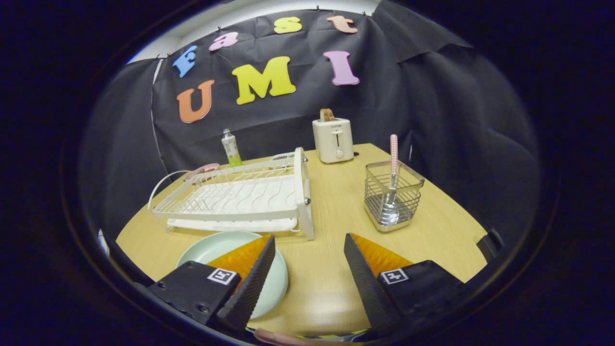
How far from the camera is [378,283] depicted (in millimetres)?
60

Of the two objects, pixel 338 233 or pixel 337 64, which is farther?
pixel 337 64

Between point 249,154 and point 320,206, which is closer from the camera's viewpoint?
point 320,206

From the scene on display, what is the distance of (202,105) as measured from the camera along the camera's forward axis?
668mm

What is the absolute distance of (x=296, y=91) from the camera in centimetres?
70.9

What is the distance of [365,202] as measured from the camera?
288mm

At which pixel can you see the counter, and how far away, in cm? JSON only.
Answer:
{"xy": [336, 202], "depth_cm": 33.9}

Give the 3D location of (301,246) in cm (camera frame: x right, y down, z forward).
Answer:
(-1.7, 12.9, 22.7)

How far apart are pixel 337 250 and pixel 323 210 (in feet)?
0.390

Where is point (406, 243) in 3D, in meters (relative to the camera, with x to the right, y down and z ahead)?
(0.148, 0.121, 0.187)

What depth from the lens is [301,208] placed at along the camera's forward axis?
0.205 meters

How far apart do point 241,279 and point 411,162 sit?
3.611ft

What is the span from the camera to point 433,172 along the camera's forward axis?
654mm

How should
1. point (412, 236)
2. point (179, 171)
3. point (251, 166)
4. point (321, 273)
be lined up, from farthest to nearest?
point (179, 171) > point (251, 166) > point (412, 236) > point (321, 273)

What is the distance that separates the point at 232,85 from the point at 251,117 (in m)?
0.277

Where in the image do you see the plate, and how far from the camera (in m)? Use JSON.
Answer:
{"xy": [226, 245], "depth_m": 0.218}

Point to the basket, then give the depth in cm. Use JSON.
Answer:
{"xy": [391, 202], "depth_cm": 20.4}

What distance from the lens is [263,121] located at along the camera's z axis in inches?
30.25

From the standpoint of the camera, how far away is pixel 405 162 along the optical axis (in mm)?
905

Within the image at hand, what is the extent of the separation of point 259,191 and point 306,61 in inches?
32.44
